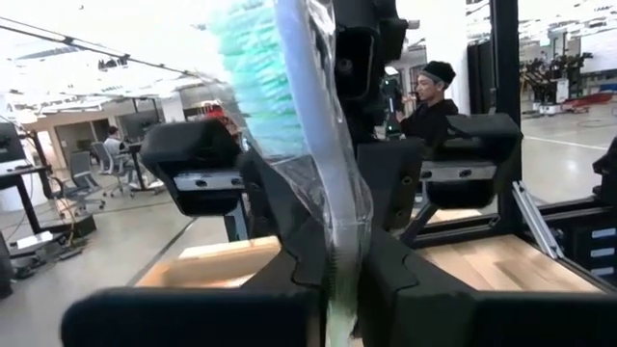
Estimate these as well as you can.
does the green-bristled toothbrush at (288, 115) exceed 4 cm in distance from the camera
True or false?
true
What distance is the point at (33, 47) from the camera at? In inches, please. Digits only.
165.5
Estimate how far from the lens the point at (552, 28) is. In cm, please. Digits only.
409.5
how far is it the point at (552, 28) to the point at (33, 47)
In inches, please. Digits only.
275.6
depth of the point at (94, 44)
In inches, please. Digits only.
167.4
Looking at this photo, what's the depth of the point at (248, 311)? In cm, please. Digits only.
3.5
